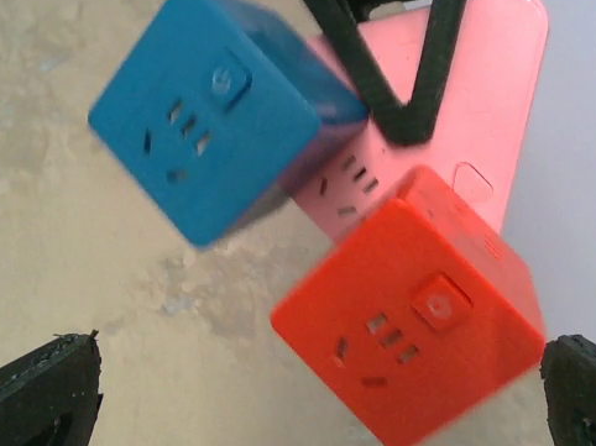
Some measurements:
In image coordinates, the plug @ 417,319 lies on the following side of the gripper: right.
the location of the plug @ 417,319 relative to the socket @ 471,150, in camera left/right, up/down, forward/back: 0.028 m to the left, 0.050 m down and 0.043 m back
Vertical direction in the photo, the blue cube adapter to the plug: down.
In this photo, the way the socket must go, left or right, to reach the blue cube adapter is left.
